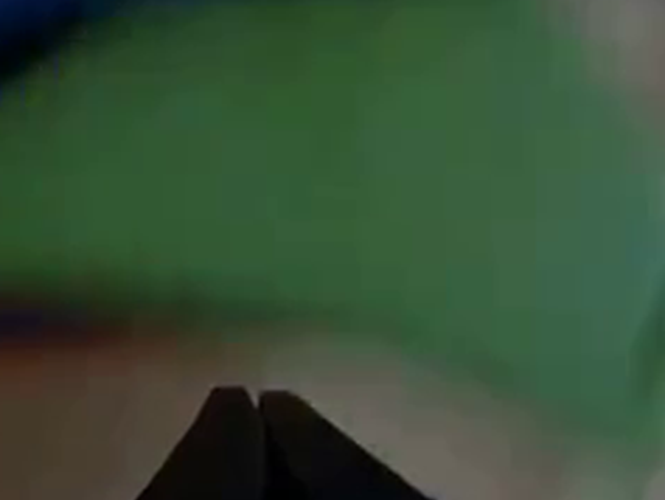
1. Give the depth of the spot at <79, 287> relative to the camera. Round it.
5 in
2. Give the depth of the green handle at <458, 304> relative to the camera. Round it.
6 in
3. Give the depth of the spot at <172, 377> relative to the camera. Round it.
5 in
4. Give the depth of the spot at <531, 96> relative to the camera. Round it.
7 in
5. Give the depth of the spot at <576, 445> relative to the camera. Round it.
7 in
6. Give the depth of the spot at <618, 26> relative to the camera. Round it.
8 in
